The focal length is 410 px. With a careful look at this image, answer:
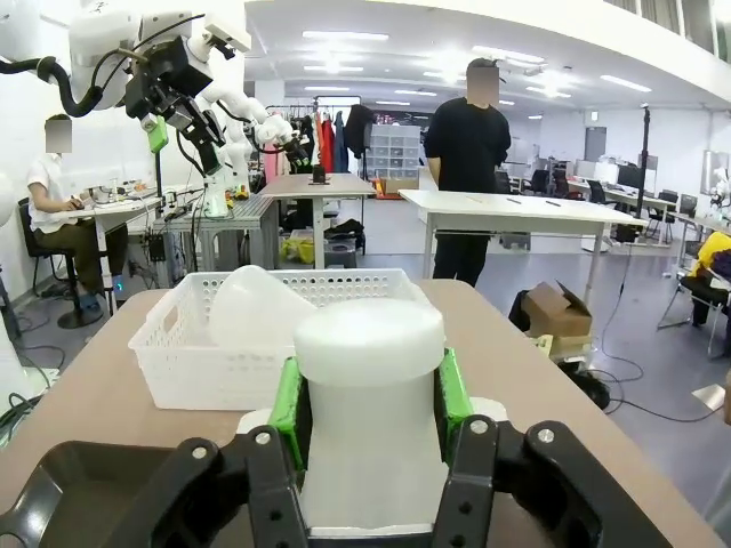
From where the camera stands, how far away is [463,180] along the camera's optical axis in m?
2.085

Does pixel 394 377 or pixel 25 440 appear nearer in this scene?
pixel 394 377

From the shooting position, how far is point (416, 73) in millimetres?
5338

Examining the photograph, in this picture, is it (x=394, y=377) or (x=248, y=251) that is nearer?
(x=394, y=377)

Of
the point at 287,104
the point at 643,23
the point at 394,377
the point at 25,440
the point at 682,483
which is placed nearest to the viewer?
the point at 394,377

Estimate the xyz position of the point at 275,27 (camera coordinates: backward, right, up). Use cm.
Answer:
(-409.4, -105.7, 298.4)

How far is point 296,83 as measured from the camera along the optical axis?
547.4 centimetres

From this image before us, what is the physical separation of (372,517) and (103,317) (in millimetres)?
3139

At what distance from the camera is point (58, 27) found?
2.407 meters

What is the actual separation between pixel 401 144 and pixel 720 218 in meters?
4.549

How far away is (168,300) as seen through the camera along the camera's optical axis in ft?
1.394

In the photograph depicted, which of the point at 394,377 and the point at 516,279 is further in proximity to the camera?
the point at 516,279

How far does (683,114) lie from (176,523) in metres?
7.143

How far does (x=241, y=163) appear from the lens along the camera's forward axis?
2.833m

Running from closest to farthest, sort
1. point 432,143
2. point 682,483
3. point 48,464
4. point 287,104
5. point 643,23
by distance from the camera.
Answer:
1. point 48,464
2. point 682,483
3. point 432,143
4. point 643,23
5. point 287,104

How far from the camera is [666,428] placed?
4.953 feet

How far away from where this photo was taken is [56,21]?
2325 mm

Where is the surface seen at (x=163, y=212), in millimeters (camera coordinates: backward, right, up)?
(-2268, -1222, 431)

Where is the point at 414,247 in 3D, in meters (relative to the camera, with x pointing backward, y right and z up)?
(-4.469, 0.514, 0.405)

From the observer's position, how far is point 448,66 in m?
5.258

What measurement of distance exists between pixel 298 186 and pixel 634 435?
2246mm

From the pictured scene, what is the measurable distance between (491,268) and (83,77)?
3.834 metres

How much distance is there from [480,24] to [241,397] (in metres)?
4.584
